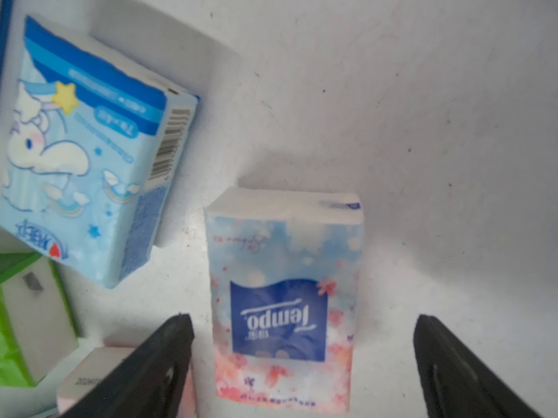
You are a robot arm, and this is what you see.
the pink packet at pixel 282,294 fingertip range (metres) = 0.017
